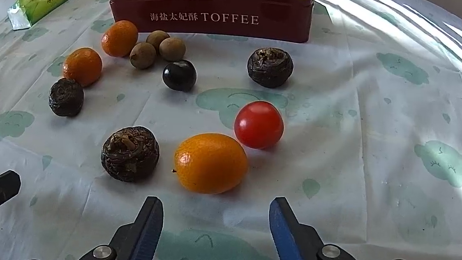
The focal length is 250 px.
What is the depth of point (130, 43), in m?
0.234
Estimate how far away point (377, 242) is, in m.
0.119
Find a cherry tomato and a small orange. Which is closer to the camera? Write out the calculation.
Cherry tomato: at (259, 123), depth ≈ 14.9 cm
Small orange: at (83, 67), depth ≈ 20.5 cm
Compare the depths: 14.9 < 20.5
Closer to the camera: cherry tomato
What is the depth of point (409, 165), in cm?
14.8
